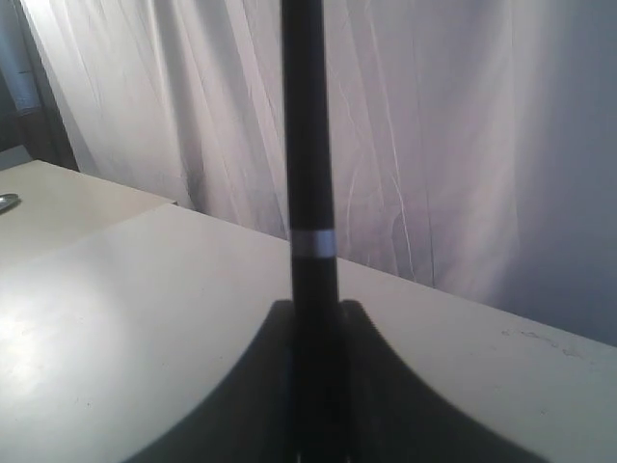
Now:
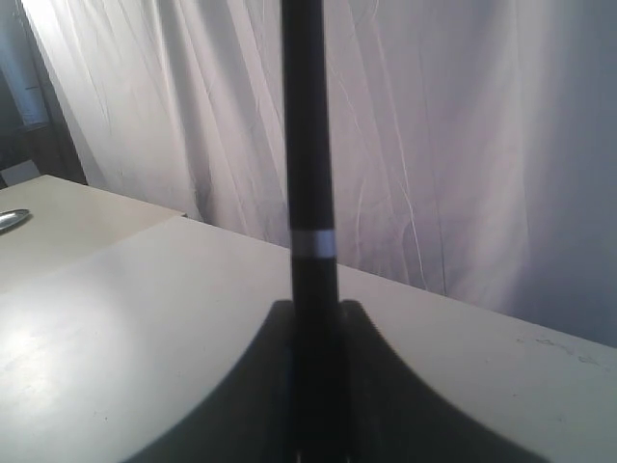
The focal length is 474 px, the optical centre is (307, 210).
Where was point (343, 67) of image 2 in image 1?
[336, 55]
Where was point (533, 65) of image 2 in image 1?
[526, 56]
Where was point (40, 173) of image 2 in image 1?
[30, 158]
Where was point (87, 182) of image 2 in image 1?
[78, 168]
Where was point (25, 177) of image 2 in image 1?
[16, 161]
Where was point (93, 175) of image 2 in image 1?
[84, 160]
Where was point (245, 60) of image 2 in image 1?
[238, 46]
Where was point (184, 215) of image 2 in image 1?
[175, 203]
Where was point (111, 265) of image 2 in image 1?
[99, 252]
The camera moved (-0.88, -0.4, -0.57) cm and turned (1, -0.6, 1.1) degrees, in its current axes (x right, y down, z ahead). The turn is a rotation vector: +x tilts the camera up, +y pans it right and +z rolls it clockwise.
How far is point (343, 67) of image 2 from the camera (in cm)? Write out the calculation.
Match in image 1: (336, 55)
Lens distortion: small
With the camera's turn undone = (336, 55) rotated by (-1, 0.6, -1.1) degrees = (338, 63)
Disparity in x = 338 - 343 = -5 px, too small to triangulate
Estimated depth: about 81.1 cm
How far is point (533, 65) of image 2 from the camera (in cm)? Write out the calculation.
Match in image 1: (526, 56)
Lens distortion: small
With the camera's turn undone = (526, 56) rotated by (-1, 0.6, -1.1) degrees = (528, 60)
Disparity in x = 528 - 533 = -5 px, too small to triangulate
Estimated depth: about 57.8 cm
